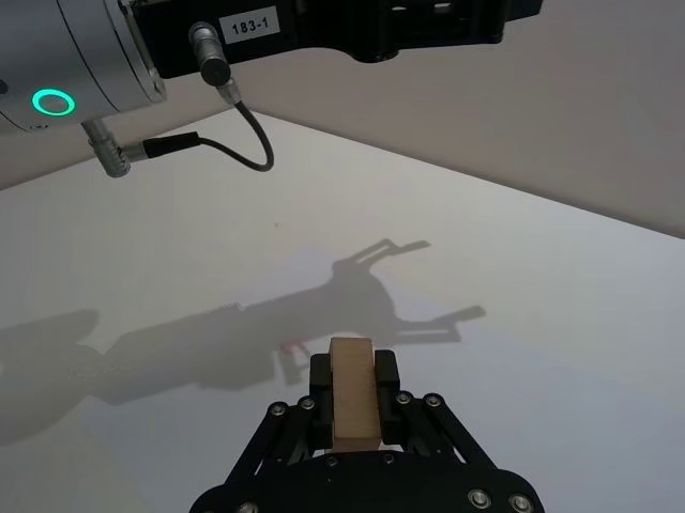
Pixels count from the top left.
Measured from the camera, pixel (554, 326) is 0.294m away.
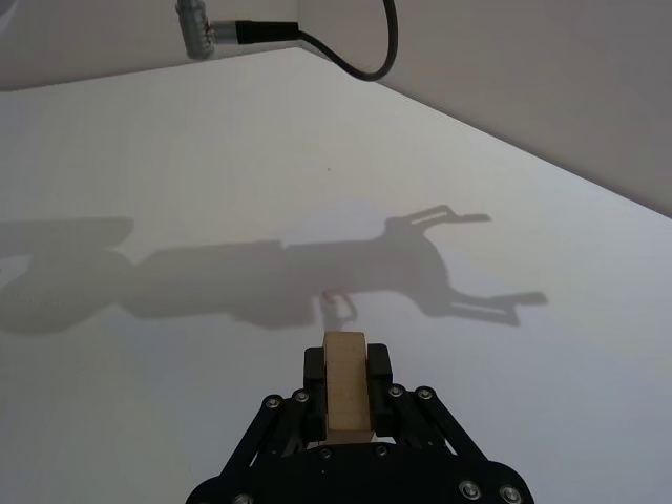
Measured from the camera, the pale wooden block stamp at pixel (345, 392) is 0.155m away.
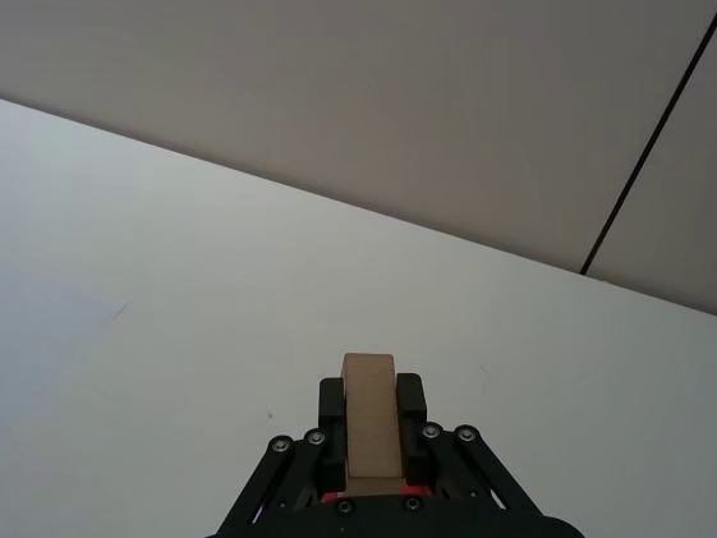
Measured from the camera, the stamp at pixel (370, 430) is 0.157m away.
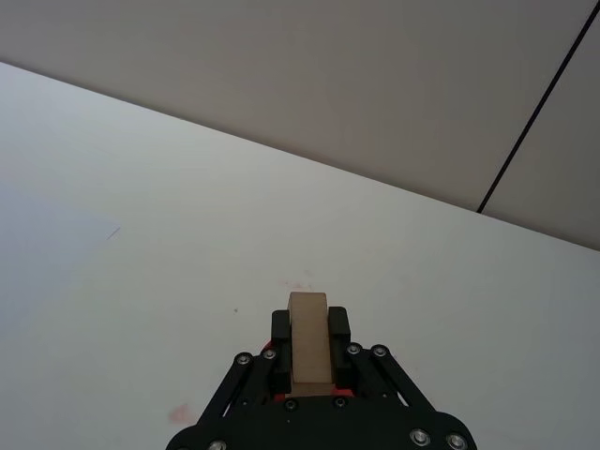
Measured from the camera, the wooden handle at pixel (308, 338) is 0.159m away.
